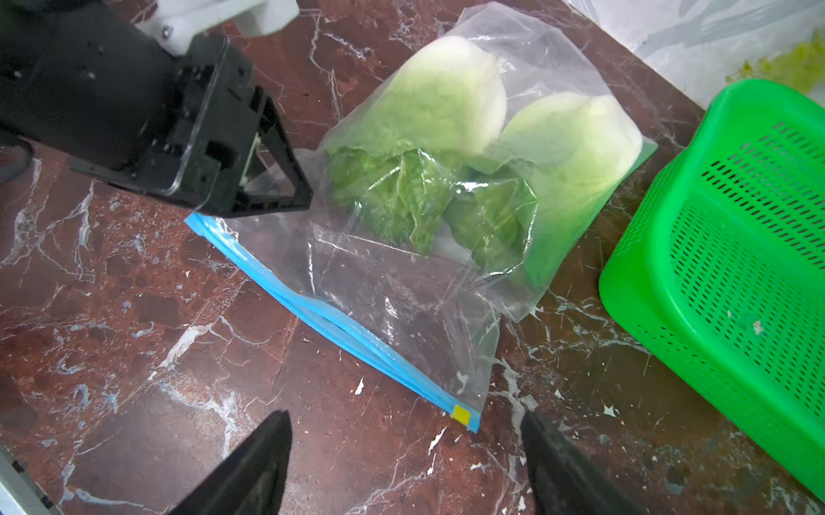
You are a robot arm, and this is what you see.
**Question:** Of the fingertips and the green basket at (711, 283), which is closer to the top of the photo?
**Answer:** The green basket at (711, 283) is nearer the top of the photo than the fingertips.

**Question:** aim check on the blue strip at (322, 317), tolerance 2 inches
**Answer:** no

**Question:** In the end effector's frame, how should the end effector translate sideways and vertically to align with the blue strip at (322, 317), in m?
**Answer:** It's 0.068 meters to the left and 0.058 meters down in the gripper's frame.

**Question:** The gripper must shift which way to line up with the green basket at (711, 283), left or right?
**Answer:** Right, no doubt.

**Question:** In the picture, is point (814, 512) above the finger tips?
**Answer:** No.

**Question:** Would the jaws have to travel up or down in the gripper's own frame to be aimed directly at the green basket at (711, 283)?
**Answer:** It's down in the gripper's frame.

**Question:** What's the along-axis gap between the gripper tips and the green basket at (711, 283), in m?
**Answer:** About 0.204 meters, forward only.

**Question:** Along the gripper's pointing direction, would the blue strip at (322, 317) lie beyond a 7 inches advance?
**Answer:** no

